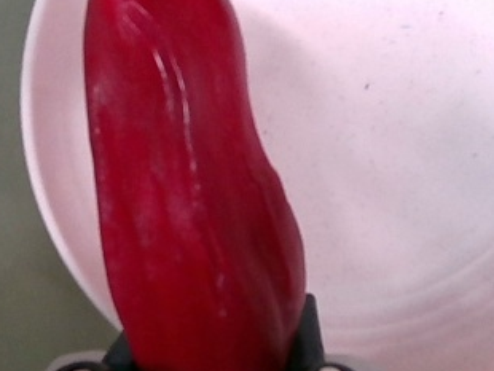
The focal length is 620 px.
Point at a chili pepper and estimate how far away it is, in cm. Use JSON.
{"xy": [201, 241], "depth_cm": 10.6}
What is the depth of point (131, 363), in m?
0.13
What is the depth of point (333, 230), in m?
0.21
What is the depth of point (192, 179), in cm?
10.4
